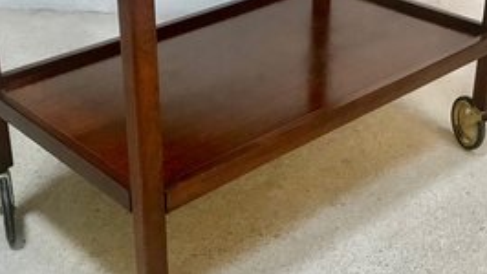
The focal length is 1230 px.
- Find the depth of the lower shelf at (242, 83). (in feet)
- I'd say 6.4 ft.
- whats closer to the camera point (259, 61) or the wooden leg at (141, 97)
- the wooden leg at (141, 97)
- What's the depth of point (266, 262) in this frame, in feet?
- Approximately 6.2 ft.
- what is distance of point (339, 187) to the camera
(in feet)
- 6.8 ft, roughly.
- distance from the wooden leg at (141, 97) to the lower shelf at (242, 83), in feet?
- That's roughly 1.3 ft.
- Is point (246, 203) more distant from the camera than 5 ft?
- yes
